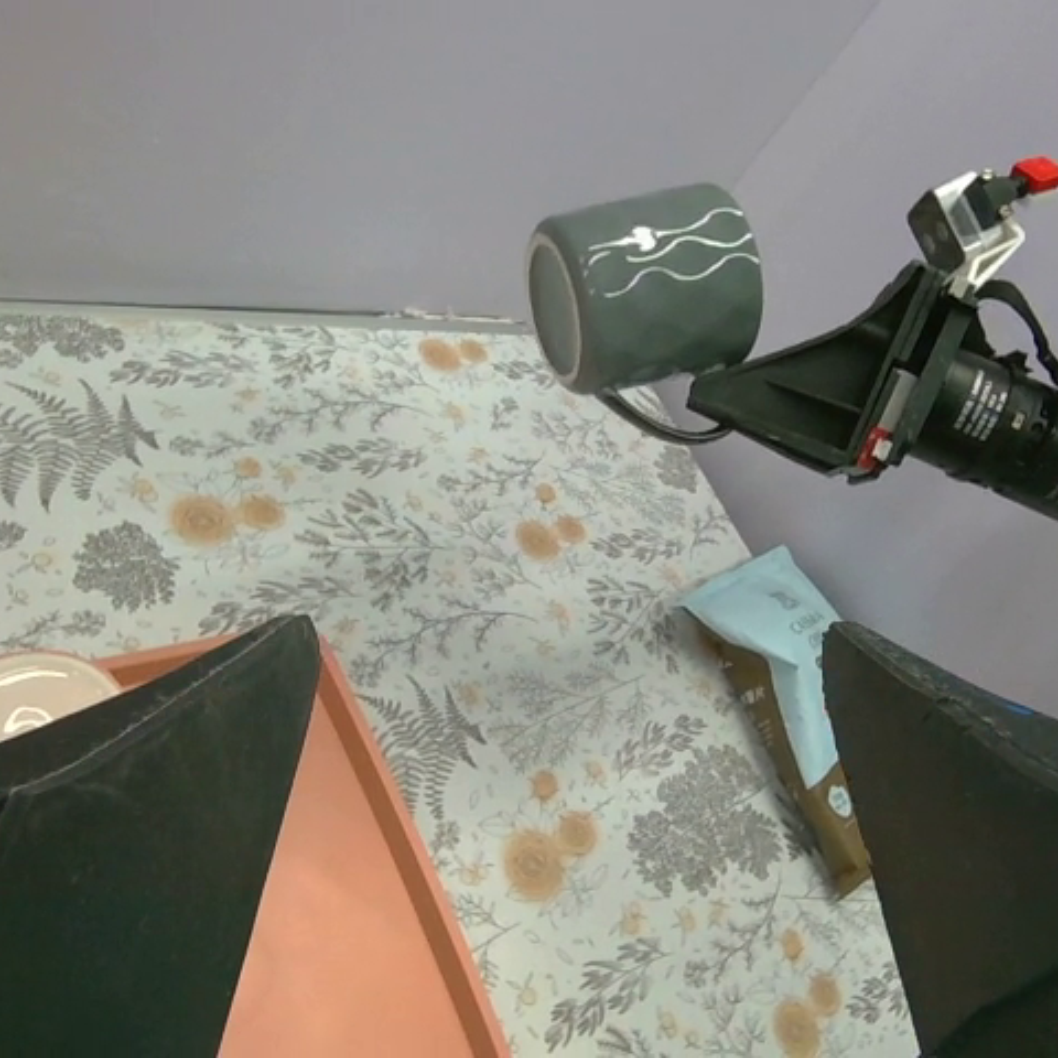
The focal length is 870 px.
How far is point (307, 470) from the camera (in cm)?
63.8
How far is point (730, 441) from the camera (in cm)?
90.4
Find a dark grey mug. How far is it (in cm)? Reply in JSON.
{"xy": [644, 285], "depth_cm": 37.3}
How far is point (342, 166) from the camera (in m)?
0.641
